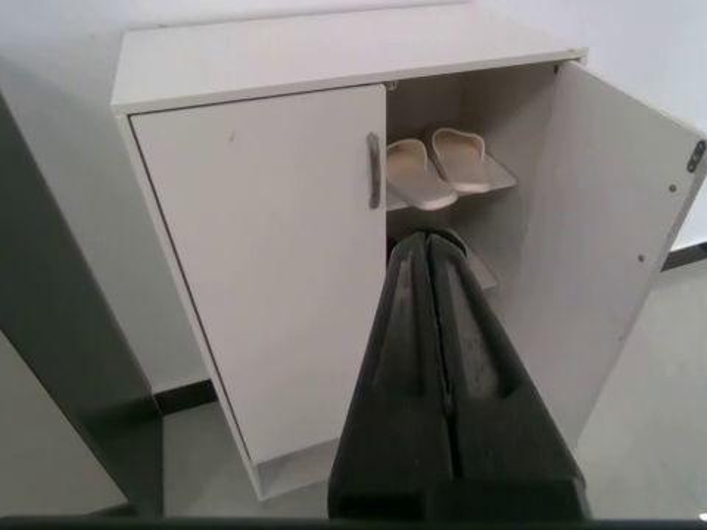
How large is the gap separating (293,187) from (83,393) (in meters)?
0.423

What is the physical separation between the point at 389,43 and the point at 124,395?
69.3cm

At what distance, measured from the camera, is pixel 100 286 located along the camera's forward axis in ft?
2.730

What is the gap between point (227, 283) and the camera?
55.6cm

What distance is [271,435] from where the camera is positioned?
30.36 inches

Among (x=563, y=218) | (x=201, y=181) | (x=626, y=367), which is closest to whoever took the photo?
(x=201, y=181)

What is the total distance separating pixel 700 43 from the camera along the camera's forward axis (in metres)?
0.920

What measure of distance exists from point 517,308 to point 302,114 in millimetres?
501

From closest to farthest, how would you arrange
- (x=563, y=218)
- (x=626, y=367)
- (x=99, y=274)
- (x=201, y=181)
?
(x=201, y=181), (x=563, y=218), (x=99, y=274), (x=626, y=367)

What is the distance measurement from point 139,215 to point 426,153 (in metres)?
0.450

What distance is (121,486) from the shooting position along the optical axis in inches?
29.26

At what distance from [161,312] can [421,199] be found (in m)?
0.539

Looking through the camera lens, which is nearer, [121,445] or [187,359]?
[121,445]

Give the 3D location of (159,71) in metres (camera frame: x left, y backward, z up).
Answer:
(0.183, -0.473, 0.183)

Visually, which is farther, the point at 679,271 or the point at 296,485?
the point at 679,271

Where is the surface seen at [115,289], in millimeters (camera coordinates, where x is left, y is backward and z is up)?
(401, -843, -41)

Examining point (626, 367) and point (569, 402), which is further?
point (626, 367)

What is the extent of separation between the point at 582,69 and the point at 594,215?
174mm

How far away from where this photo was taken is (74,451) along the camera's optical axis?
0.659m

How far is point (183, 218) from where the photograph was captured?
0.489m

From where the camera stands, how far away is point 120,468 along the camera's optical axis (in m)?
0.740

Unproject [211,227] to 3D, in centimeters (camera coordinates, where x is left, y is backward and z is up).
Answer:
(14.5, -50.4, 3.8)

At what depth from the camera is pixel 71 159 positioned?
0.699 meters
